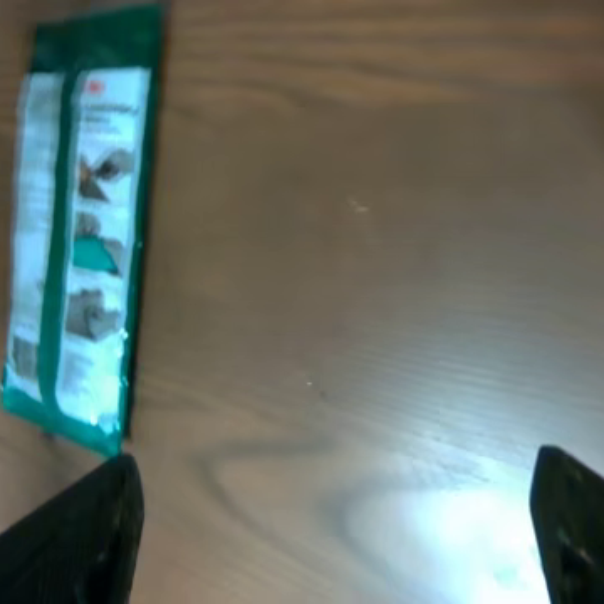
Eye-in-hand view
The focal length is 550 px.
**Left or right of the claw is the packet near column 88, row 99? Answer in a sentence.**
Relative to the gripper, the packet near column 88, row 99 is on the left.

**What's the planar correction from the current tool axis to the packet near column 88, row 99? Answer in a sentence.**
The in-plane displacement from the gripper axis to the packet near column 88, row 99 amounts to 0.164 m left and 0.042 m up.

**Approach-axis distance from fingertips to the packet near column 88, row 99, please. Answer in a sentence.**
Only counting the approach direction, the packet near column 88, row 99 is forward of the fingertip plane by 0.317 m.

